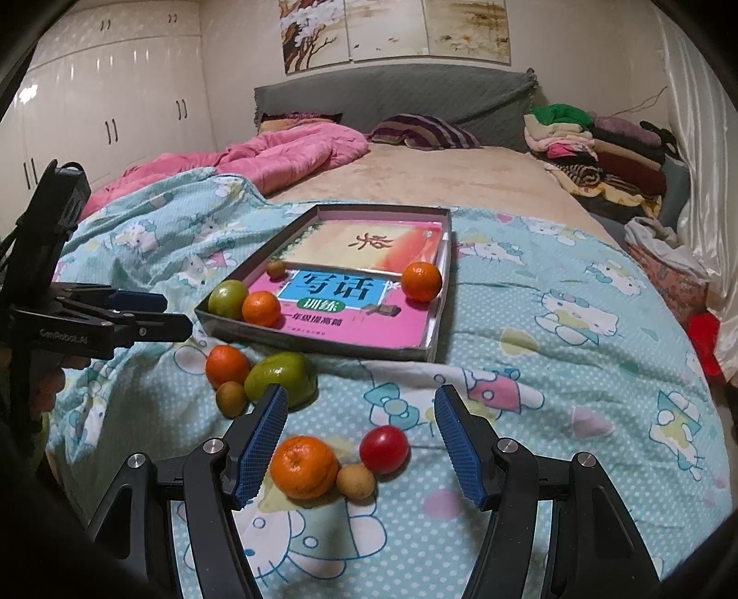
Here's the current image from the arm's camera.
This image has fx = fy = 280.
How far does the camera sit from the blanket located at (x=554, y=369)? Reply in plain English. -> About 19.4 cm from the camera.
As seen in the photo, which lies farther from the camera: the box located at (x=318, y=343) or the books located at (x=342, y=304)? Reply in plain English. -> My answer is the books.
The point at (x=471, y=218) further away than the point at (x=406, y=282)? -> Yes.
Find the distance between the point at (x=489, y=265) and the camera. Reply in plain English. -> I'd say 32.0 cm.
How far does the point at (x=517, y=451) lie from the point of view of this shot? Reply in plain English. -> 7.1 cm.
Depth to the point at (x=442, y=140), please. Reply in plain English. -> Maybe 123.4 cm.
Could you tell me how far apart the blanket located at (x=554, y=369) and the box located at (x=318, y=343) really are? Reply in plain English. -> That's roughly 19.1 cm.
